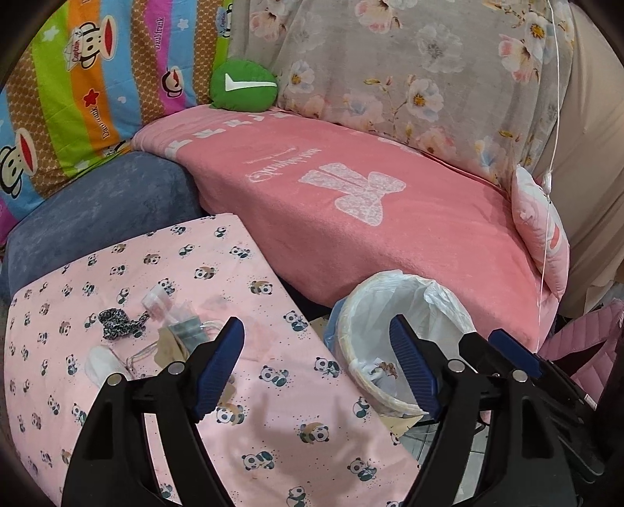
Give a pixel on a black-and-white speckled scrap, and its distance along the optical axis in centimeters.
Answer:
[117, 324], 23.7 centimeters

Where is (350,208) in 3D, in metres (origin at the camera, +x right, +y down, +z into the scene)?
(0.066, -0.096, 0.479)

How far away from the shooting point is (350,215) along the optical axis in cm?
46.2

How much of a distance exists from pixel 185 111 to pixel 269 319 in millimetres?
1023

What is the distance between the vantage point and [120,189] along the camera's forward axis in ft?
1.675

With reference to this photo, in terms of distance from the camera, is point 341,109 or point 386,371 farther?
point 341,109

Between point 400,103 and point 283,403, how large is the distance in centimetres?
100.9

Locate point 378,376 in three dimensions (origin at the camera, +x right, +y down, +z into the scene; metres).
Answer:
(0.132, 0.264, 0.465)

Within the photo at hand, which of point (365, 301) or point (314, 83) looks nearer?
point (365, 301)

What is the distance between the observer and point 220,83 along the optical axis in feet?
2.816

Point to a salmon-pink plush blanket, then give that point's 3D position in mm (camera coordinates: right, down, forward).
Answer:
[390, 218], at (153, -77, 485)

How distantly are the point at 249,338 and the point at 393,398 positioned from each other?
0.203m

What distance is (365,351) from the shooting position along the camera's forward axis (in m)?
0.523

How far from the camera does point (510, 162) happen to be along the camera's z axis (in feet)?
2.170

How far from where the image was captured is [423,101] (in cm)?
71.7

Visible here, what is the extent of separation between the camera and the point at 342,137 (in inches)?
32.48

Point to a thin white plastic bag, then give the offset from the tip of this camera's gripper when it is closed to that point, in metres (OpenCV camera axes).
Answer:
(367, 312), offset (0.096, 0.075, 0.319)

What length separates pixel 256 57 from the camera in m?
0.874

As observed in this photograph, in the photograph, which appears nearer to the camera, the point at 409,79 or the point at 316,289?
the point at 316,289

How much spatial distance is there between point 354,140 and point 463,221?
1.662 ft
